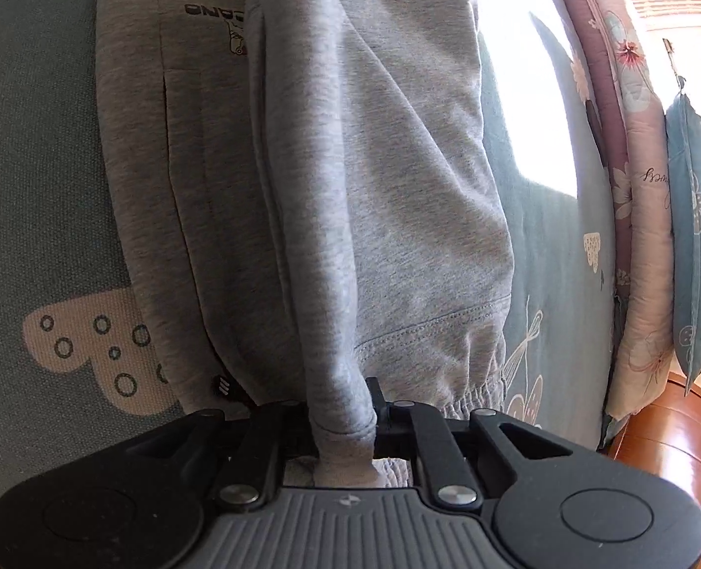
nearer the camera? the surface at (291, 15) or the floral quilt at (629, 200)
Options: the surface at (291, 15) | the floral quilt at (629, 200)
the surface at (291, 15)
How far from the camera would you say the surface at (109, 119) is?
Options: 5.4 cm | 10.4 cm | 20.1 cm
10.4 cm
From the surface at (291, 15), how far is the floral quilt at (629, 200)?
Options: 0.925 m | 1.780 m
0.925 m
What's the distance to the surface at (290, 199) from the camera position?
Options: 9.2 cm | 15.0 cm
9.2 cm
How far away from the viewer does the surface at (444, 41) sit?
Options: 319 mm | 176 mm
176 mm
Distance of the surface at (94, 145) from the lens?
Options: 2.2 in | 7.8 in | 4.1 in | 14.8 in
4.1 in
